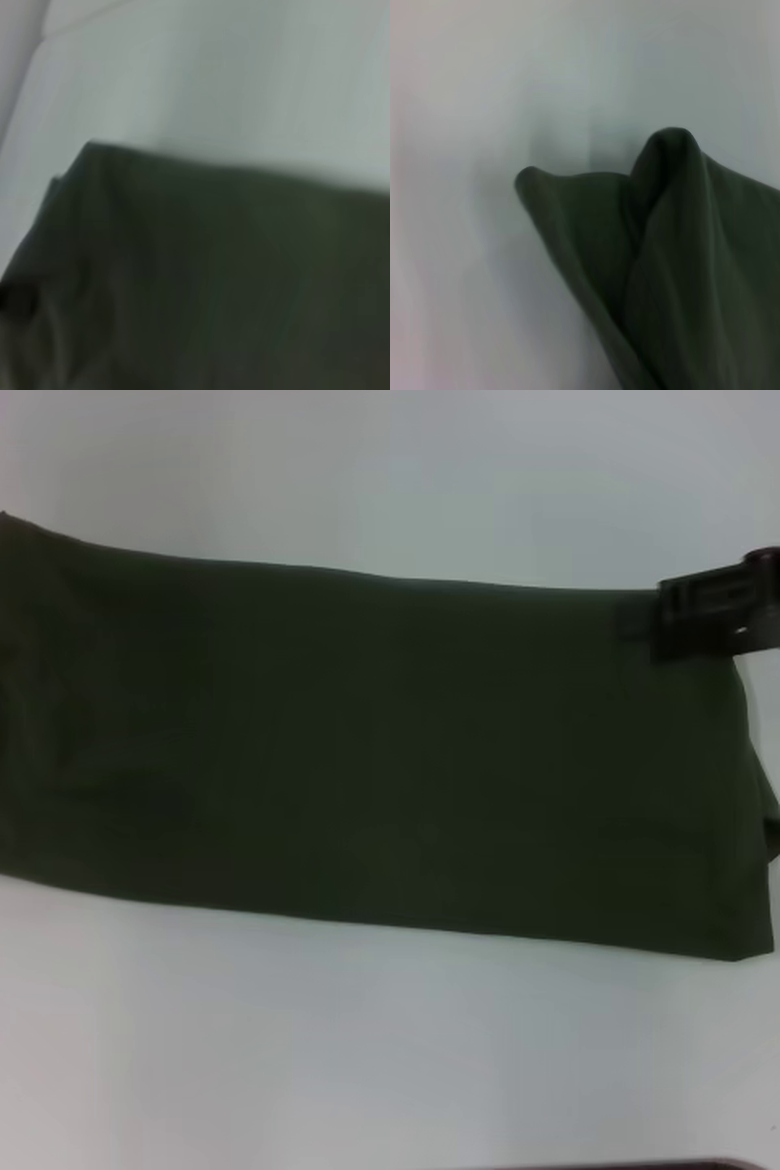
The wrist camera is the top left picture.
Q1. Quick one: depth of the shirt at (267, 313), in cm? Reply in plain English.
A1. The shirt at (267, 313) lies at roughly 37.3 centimeters from the camera.

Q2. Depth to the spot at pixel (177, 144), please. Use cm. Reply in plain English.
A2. The camera is separated from the spot at pixel (177, 144) by 53.2 centimeters.

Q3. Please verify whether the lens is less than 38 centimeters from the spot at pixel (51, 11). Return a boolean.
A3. false

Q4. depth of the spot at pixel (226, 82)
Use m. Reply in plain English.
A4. In camera coordinates, the spot at pixel (226, 82) has a depth of 0.503 meters.

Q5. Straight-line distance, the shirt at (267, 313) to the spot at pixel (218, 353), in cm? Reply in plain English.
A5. The actual distance between the shirt at (267, 313) and the spot at pixel (218, 353) is close to 4.1 centimeters.

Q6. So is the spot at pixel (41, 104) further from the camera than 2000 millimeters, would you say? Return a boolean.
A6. false

